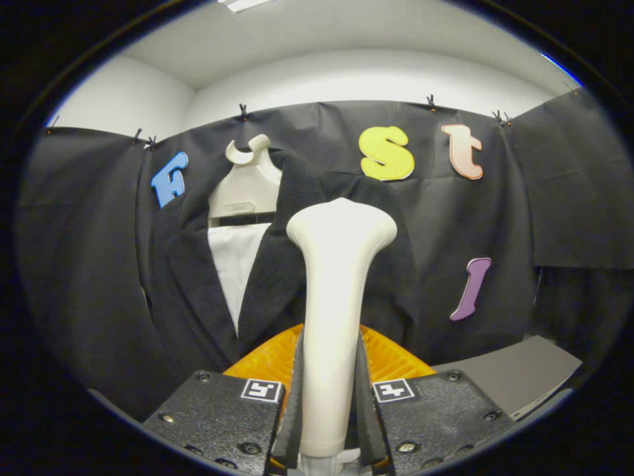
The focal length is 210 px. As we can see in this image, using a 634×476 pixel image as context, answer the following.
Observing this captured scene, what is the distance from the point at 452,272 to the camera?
631 mm

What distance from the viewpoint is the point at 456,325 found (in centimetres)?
64.7

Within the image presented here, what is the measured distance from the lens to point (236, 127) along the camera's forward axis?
2.442 ft

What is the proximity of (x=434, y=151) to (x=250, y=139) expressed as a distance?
0.71 meters

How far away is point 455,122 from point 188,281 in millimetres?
1021

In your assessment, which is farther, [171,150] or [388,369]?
[171,150]

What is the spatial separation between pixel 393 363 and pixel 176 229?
29.9cm

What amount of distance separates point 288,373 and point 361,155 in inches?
29.29

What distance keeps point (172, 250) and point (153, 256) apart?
0.194ft

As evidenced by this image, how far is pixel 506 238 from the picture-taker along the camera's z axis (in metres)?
0.60

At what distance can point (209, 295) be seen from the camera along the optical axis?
0.762ft

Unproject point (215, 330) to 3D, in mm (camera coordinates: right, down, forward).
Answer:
(-129, 130, 219)

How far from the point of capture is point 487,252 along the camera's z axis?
0.62 metres

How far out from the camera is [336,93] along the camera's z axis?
0.76 meters

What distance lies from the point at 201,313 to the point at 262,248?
133mm

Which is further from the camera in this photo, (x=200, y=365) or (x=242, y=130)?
(x=242, y=130)

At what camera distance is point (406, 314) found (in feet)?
0.70

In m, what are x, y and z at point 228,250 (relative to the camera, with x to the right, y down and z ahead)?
(-0.106, 0.016, 0.241)

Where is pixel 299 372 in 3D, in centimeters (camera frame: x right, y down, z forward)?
(-1.0, 7.2, 8.0)

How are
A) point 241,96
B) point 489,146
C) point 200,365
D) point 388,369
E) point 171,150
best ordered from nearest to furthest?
1. point 388,369
2. point 200,365
3. point 489,146
4. point 171,150
5. point 241,96

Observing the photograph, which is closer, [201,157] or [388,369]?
[388,369]

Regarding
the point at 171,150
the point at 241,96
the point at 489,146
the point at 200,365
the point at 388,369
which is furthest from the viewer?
the point at 241,96

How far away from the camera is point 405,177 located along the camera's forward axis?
659mm
